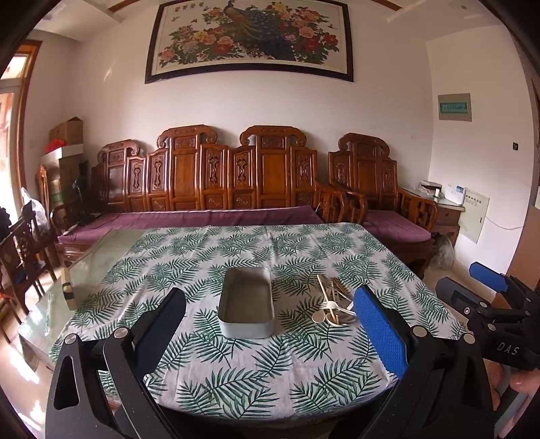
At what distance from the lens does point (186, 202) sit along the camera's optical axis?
5.080 feet

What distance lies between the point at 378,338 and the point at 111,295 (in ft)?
2.225

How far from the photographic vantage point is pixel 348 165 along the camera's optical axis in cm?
159.5

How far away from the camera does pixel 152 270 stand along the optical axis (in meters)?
0.616

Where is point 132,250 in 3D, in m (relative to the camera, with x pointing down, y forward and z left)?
(0.085, 0.726, 0.570)

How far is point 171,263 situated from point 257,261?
307 mm

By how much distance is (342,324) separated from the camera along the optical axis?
0.434m

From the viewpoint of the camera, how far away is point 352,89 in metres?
1.405

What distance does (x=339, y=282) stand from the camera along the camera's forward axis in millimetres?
596

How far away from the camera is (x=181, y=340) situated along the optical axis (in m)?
0.384

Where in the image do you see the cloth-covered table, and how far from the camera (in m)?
(236,382), 0.306 m

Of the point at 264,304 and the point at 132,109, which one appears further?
the point at 132,109

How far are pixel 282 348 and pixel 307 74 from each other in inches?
72.24

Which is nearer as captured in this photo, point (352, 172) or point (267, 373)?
point (267, 373)

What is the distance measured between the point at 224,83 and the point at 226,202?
99.5cm

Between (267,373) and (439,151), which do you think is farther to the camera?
(439,151)

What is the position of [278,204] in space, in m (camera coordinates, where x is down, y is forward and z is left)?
(-0.201, 1.608, -0.072)

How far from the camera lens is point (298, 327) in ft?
1.447
